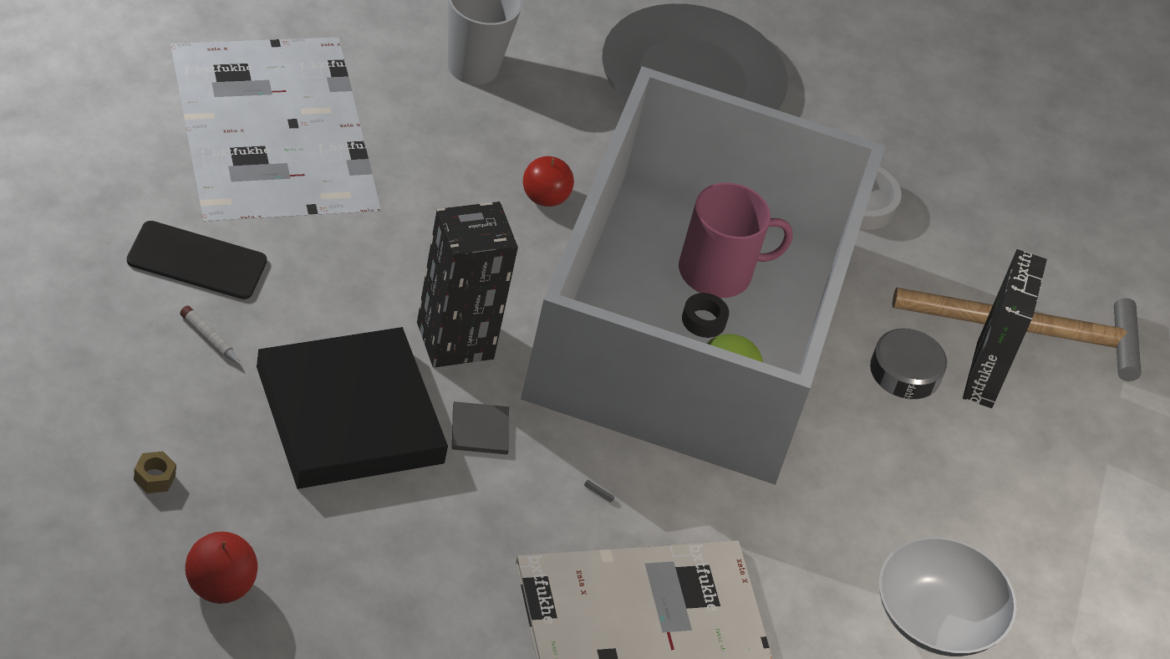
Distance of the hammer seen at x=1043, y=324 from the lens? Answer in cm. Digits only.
309
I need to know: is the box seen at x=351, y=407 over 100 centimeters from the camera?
Yes
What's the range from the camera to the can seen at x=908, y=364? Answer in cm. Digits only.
300
